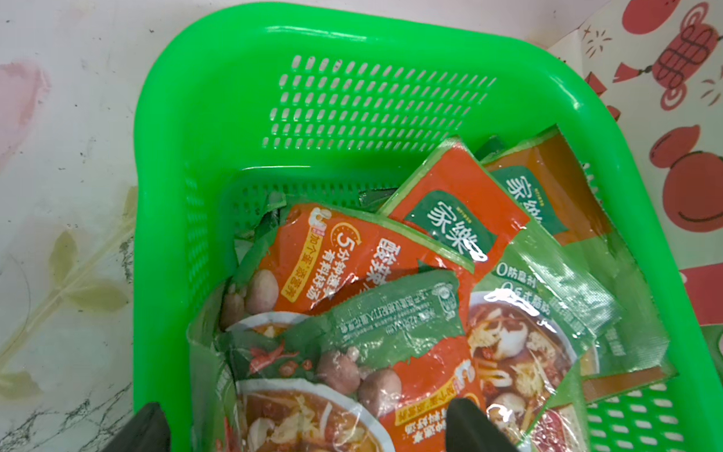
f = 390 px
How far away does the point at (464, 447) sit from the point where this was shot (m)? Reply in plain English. Somewhere near 0.09 meters.
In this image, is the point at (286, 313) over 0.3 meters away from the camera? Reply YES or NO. NO
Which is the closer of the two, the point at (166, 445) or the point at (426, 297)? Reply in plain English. Looks like the point at (166, 445).
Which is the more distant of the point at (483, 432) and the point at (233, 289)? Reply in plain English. The point at (233, 289) is further away.
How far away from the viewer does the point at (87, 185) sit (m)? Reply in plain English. Estimated at 0.20 meters.
